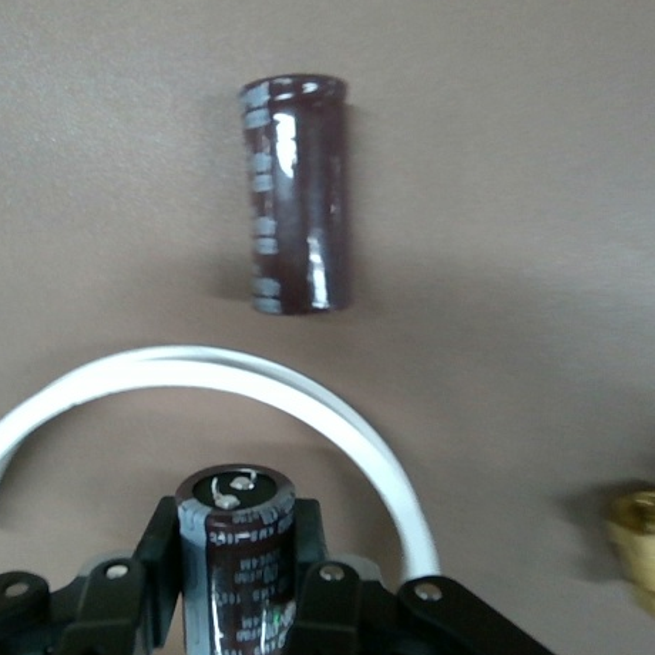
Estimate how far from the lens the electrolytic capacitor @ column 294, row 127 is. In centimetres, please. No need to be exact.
14
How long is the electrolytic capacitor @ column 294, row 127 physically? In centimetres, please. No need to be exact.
6
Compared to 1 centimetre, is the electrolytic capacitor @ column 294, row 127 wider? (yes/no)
Yes
